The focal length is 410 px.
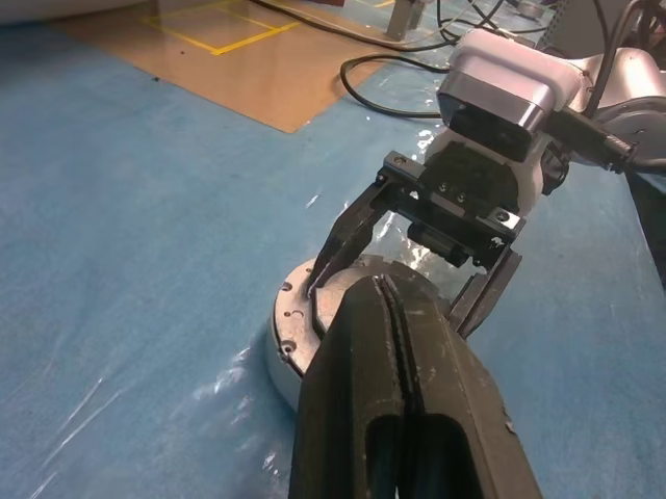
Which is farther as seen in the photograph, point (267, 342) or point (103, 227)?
point (103, 227)

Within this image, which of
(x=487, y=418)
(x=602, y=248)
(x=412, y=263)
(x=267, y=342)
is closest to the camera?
(x=487, y=418)

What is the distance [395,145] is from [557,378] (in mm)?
259

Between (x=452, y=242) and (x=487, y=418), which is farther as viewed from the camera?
(x=452, y=242)

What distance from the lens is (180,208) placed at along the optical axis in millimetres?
280

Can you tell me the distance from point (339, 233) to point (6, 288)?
176 millimetres

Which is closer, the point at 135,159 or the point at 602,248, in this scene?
the point at 135,159

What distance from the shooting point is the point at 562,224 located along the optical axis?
15.28 inches

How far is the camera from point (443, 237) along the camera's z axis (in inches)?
8.45

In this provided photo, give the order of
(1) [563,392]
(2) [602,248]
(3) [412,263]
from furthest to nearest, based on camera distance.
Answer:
(2) [602,248], (3) [412,263], (1) [563,392]

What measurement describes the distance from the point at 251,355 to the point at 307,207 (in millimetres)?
133

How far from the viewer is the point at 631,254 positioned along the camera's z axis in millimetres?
375

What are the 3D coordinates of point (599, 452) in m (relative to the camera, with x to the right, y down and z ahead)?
(0.143, 0.109, 0.219)

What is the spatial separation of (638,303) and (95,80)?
51.1 centimetres

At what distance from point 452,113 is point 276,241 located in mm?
146

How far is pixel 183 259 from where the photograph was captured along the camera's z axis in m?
0.246

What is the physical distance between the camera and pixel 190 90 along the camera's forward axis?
40.3cm

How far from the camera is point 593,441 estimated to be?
0.224 m

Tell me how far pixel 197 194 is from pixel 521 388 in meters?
0.248

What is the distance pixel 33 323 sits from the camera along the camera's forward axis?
0.650 feet

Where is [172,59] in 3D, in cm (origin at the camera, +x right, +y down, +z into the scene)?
(-17.7, -20.9, 44.0)

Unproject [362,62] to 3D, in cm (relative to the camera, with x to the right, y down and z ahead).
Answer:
(3.7, -26.0, 56.0)

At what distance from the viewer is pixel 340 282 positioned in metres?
0.202
